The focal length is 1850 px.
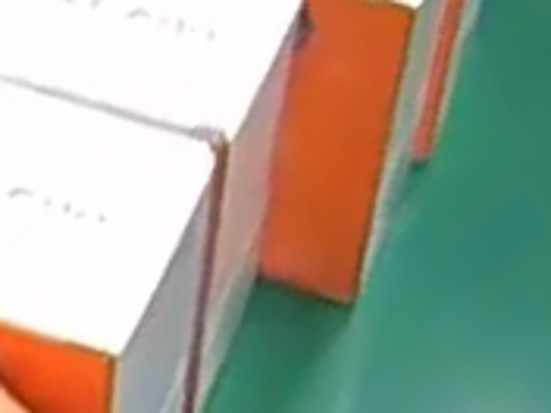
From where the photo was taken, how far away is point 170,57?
0.412 metres

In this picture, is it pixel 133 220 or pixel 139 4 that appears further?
pixel 139 4

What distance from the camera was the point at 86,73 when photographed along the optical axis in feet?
1.330

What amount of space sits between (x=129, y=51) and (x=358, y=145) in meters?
0.089

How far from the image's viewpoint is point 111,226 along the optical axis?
1.211 feet

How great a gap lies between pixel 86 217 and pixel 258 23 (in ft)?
0.248

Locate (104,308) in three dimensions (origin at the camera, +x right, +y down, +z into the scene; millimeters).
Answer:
(-33, 19, 353)

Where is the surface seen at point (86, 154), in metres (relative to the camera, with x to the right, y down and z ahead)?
(-0.039, -0.011, 0.383)

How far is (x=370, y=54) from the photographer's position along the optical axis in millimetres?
466

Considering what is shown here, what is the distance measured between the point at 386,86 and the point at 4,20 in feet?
0.345

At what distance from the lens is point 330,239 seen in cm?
49.6

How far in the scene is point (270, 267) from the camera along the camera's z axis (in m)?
0.503

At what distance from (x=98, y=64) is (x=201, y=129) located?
0.032 metres

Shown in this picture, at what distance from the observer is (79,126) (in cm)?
39.2

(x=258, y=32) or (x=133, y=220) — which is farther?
(x=258, y=32)

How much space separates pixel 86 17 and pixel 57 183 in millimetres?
57

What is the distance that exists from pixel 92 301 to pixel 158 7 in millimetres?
95

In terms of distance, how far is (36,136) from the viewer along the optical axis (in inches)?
15.26

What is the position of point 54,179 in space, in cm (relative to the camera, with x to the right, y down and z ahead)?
(-4.5, -0.5, 37.8)

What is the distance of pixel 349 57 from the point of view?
1.535ft
